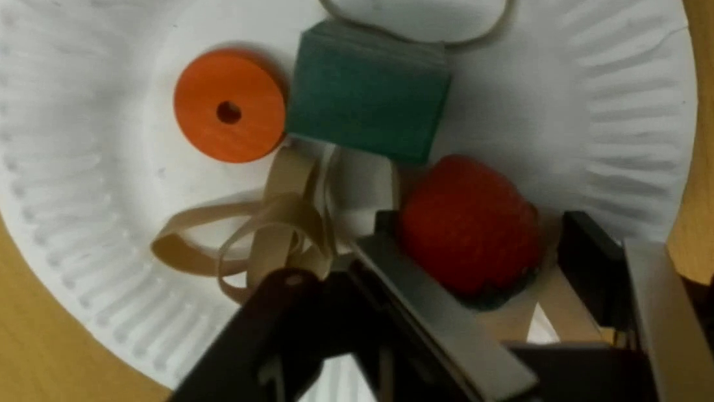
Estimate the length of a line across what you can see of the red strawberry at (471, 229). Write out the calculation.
Physical span: about 4.3 cm
Edges: (418, 181), (526, 280)
Span in the image = sqrt((526 - 418)^2 + (280 - 181)^2) = 147 px
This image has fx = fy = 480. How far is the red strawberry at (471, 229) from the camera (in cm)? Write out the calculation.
Depth = focal length * physical span / span in the image = 480 * 4.3 / 147 = 14.0 cm
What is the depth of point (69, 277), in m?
0.179
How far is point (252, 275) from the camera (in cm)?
15.9
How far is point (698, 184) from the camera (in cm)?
17.5
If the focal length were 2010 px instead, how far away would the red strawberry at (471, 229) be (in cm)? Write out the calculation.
Depth = focal length * physical span / span in the image = 2010 * 4.3 / 147 = 58.8 cm
